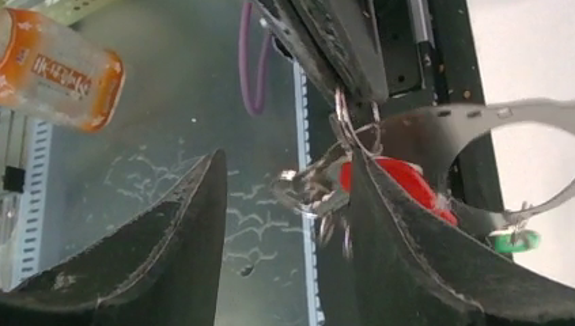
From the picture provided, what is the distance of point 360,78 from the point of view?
14.5 centimetres

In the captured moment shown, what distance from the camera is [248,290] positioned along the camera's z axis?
1.706 feet

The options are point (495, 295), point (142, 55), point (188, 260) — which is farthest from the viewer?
point (142, 55)

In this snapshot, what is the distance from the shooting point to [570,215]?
40.9 cm

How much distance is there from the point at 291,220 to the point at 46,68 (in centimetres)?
28.1

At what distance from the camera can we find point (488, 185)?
44.3 cm

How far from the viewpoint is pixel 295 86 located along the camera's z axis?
0.542 metres

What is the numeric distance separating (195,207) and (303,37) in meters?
0.055

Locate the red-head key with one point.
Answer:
(408, 179)

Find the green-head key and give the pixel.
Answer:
[515, 242]

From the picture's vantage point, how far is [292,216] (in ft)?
1.684

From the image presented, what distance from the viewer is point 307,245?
50.0cm

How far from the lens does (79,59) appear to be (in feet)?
1.949

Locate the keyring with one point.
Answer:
(351, 132)

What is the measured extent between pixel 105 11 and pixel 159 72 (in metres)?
0.141

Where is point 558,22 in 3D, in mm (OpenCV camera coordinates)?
(208, -108, 439)

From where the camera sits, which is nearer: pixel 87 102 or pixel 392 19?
pixel 392 19

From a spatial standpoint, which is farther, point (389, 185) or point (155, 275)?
point (389, 185)

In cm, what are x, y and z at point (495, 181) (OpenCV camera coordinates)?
(15.6, 1.3, 44.1)

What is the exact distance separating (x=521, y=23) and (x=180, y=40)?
35.3cm
